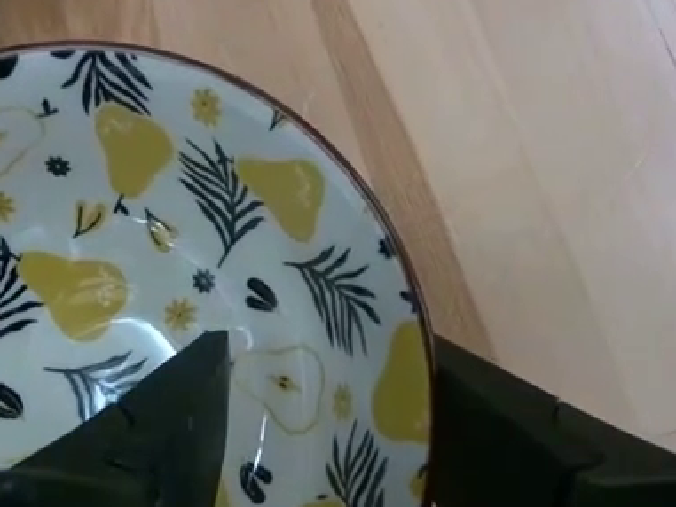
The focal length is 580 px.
What is the distance between the camera and the spot at pixel (373, 94)?
169 millimetres
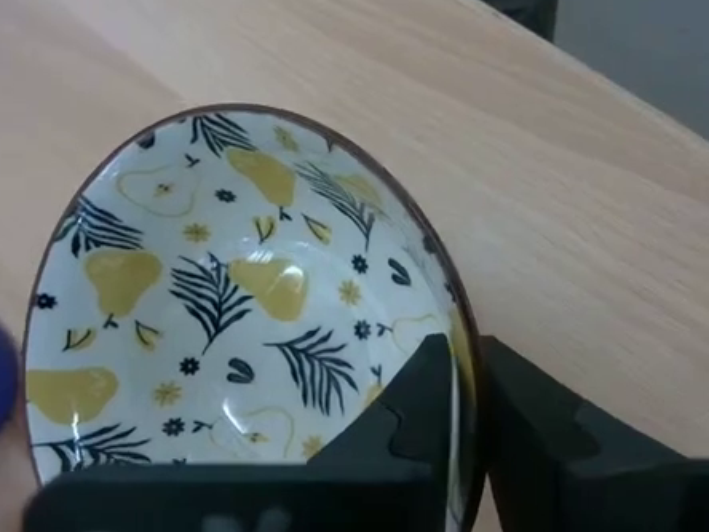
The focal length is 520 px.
What is the distance between the camera and the spot at pixel (340, 120)?
169 millimetres
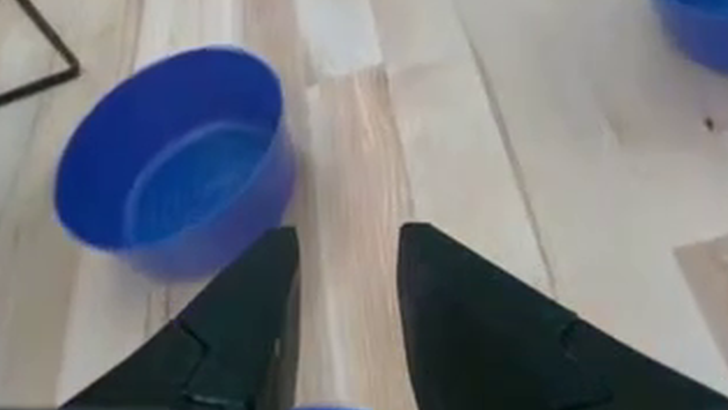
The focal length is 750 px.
What is the distance between the camera and the spot at pixel (620, 52)?
352 millimetres
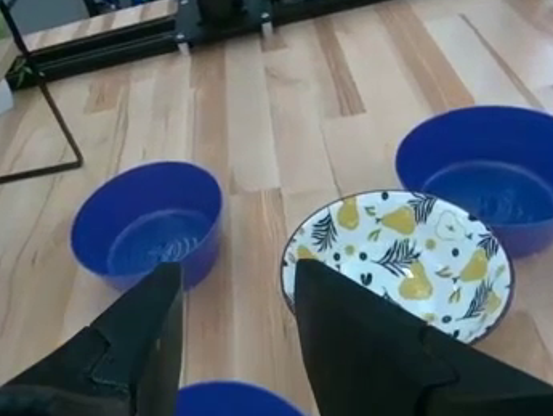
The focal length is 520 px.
What is the distance between the camera and the spot at pixel (104, 7)?
2518 millimetres
